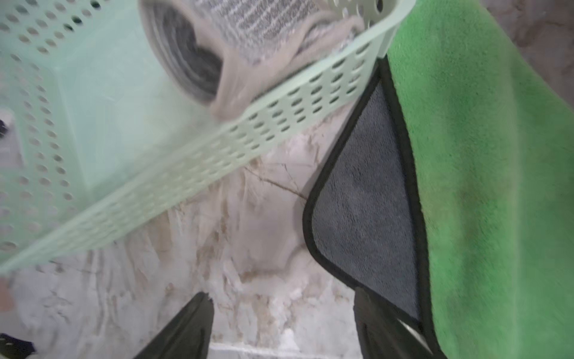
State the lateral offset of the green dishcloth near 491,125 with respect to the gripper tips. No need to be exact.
Right by 15 centimeters.

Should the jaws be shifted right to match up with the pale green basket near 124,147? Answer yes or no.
No.

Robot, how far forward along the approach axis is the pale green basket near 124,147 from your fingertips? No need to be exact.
15 centimeters.

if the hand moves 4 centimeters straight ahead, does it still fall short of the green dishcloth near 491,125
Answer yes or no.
Yes.

